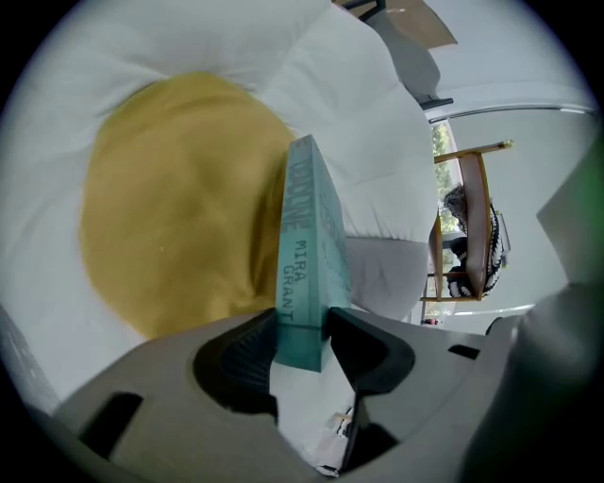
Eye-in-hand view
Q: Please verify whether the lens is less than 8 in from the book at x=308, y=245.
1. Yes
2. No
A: 1
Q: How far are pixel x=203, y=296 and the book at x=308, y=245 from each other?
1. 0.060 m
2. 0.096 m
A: 2
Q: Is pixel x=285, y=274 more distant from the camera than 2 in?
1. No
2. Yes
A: 2
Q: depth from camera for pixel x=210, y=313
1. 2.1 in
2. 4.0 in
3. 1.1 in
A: 2
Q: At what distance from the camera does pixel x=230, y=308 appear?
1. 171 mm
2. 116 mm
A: 2
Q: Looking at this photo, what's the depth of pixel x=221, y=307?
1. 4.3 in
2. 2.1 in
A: 1
